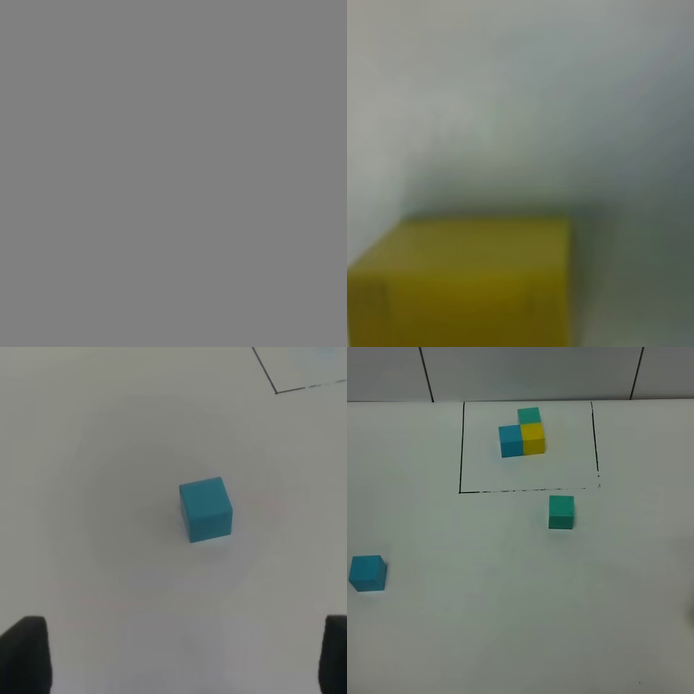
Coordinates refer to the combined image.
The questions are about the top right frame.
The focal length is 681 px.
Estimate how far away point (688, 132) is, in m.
0.145
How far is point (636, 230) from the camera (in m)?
0.152
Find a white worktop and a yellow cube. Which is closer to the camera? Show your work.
White worktop: at (693, 126), depth: about 14.5 cm
Yellow cube: at (460, 346), depth: about 12.2 cm
Depths: 12.2 < 14.5
Closer: yellow cube
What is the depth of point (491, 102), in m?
0.147
